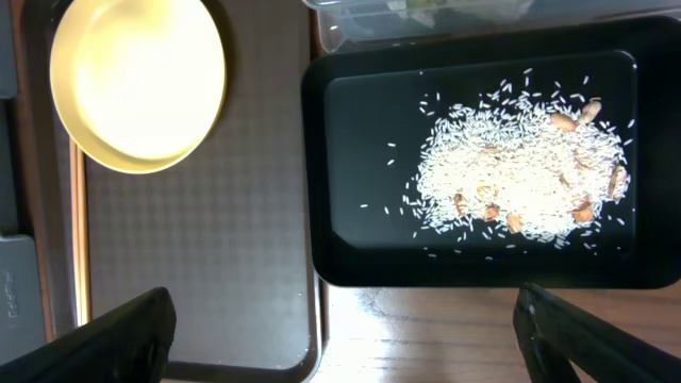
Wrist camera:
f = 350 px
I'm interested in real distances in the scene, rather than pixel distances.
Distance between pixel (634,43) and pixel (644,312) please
21.3 centimetres or so.

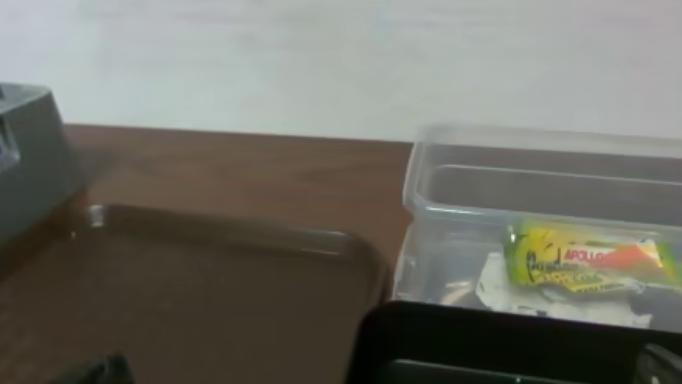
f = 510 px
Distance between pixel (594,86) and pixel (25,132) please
56.6 centimetres or so.

